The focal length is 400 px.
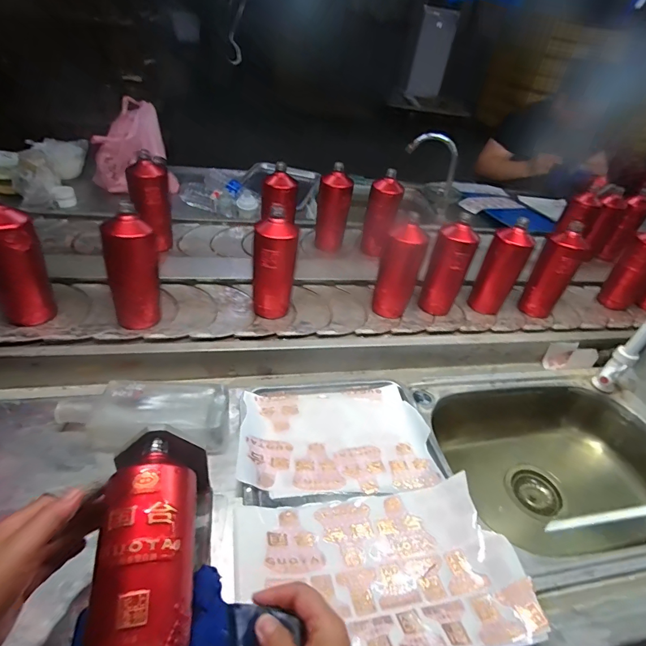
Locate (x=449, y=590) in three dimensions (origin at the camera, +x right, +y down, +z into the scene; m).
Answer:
(0.140, 0.297, 0.439)

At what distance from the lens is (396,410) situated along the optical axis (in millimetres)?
645

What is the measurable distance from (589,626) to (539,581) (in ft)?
0.188

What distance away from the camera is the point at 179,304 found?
2.545 ft

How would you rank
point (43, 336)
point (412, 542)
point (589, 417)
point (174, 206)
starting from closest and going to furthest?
point (412, 542)
point (43, 336)
point (589, 417)
point (174, 206)

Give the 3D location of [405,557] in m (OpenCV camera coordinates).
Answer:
(0.098, 0.278, 0.469)

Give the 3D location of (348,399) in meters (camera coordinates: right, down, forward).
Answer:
(0.042, 0.127, 0.658)

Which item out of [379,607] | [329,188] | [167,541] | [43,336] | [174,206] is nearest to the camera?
[167,541]

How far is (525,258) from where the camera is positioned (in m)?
0.824

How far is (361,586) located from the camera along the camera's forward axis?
43.4 cm

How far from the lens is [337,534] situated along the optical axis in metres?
0.480

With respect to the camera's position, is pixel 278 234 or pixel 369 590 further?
pixel 278 234

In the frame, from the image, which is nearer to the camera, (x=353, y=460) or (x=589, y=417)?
(x=353, y=460)

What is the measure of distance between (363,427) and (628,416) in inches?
19.72

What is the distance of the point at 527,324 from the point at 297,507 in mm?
633

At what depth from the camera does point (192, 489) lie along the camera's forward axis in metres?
0.400

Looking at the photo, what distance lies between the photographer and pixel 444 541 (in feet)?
1.589

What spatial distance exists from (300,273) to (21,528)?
2.278ft

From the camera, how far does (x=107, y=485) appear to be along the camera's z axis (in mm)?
382

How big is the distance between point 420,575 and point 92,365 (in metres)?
0.561

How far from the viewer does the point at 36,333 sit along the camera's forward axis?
0.673 metres

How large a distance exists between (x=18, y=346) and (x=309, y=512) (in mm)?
520

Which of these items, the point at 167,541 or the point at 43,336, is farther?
the point at 43,336
